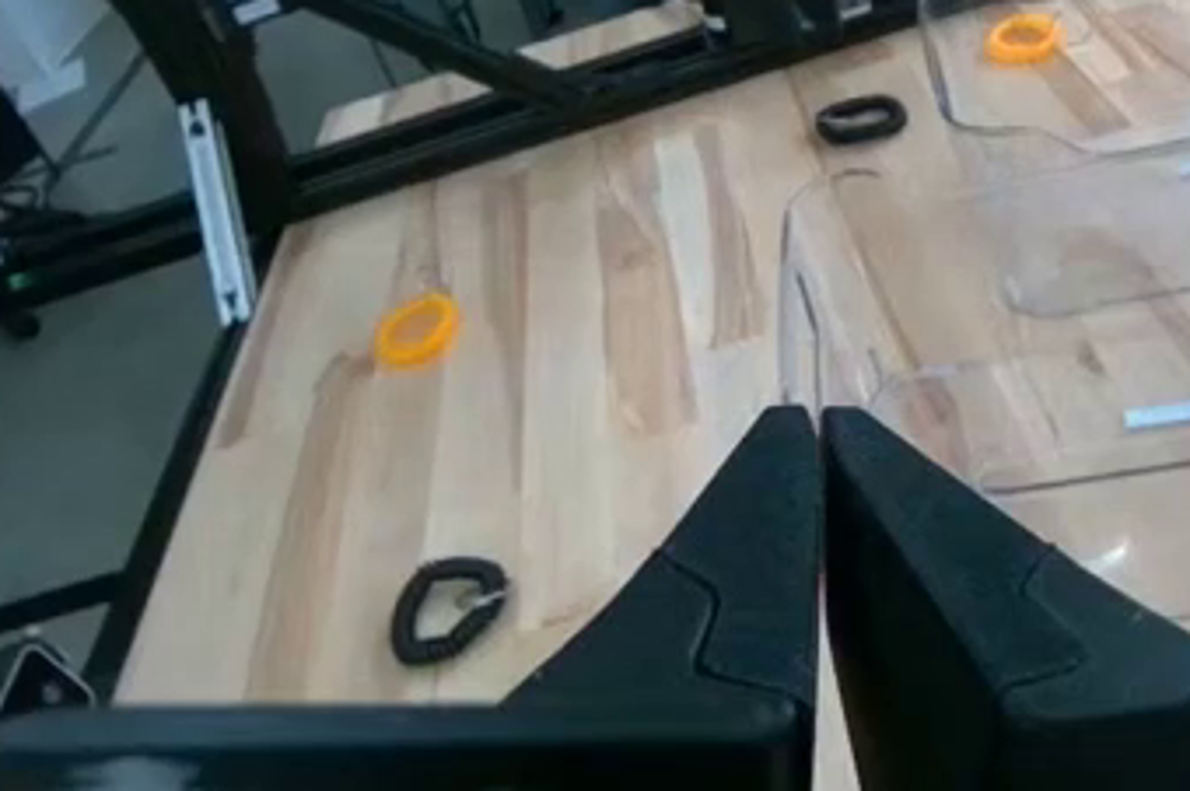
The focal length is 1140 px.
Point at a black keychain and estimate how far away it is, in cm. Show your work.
Pixel: (418, 649)
Edges: (397, 656), (491, 562)
Span in pixels = sqrt((491 - 397)**2 + (656 - 562)**2) = 133 px
True span ~ 5.2 cm
Depth = focal length * true span / span in pixels = 1140 * 5.2 / 133 = 44.6 cm
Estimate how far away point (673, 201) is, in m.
0.689
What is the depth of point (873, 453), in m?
0.095
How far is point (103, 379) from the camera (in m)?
2.420
